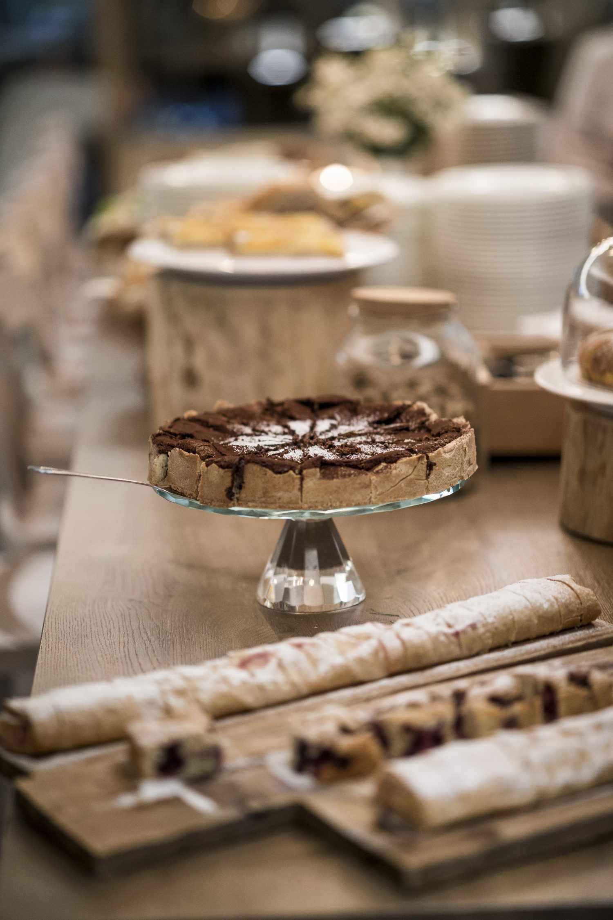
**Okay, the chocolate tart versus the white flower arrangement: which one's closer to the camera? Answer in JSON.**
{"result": "chocolate tart"}

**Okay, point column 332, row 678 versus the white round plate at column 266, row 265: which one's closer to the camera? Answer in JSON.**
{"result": "point column 332, row 678"}

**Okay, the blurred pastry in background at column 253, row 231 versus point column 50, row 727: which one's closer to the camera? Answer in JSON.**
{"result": "point column 50, row 727"}

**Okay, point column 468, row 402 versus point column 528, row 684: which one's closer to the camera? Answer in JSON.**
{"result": "point column 528, row 684"}

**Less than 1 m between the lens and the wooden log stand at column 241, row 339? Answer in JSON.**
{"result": false}

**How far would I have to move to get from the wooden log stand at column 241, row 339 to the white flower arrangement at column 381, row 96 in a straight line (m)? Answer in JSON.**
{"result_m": 0.92}

